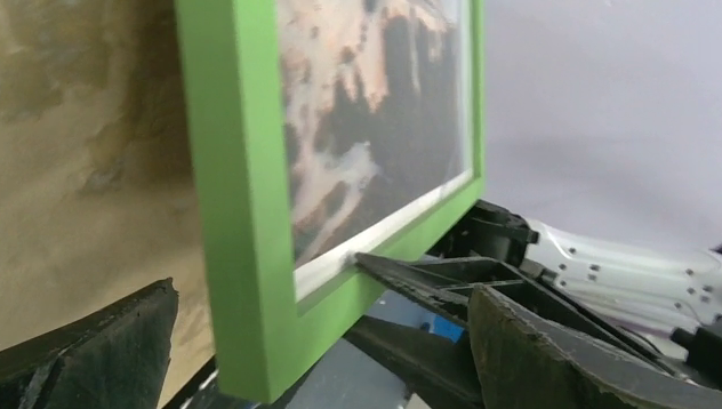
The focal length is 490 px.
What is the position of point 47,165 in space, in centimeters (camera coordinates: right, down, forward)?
(-11.2, -1.4, 17.1)

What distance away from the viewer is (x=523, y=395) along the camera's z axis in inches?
4.04

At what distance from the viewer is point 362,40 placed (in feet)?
0.76

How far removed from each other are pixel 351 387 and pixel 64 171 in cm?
48.3

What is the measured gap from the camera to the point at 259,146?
0.14 m

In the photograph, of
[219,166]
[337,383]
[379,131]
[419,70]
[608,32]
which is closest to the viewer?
[219,166]

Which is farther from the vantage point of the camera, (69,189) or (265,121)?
(69,189)

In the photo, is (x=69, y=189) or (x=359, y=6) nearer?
(x=69, y=189)

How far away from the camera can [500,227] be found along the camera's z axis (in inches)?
18.74

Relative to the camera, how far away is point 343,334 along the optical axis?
19.5 centimetres

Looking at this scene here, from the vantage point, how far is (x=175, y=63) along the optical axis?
0.21m

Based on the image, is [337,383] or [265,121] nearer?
[265,121]

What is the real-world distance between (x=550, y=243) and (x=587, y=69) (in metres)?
0.32

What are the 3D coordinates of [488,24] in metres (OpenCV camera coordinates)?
(0.181, -0.256, 0.705)

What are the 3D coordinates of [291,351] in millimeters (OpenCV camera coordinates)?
(-23, 48, 159)

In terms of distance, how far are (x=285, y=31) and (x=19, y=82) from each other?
88 millimetres

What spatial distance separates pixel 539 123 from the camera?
738mm

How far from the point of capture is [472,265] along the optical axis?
241 mm

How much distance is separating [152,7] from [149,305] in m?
0.13

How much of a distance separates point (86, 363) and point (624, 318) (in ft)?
1.65

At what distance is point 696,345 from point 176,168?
0.973 feet

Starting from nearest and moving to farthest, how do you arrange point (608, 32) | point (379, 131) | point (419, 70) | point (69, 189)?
point (69, 189) → point (379, 131) → point (419, 70) → point (608, 32)

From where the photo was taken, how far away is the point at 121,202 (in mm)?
206
